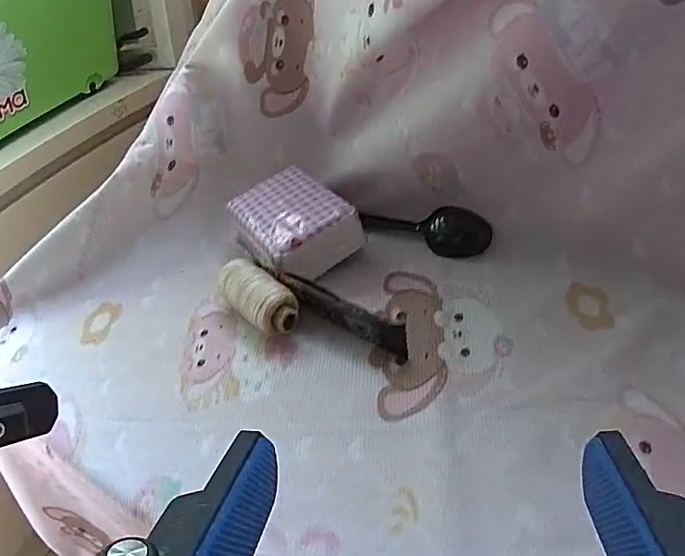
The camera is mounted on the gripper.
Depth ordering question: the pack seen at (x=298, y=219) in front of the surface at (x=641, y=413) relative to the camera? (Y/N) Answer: N
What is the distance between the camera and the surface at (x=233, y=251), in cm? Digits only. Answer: 34.6
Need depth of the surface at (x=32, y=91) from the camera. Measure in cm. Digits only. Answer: 54.5
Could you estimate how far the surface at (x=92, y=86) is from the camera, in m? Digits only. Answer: 0.623
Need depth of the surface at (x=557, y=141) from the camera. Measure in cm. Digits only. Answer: 26.6
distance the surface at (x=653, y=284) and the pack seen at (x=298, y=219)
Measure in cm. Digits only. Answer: 19.5
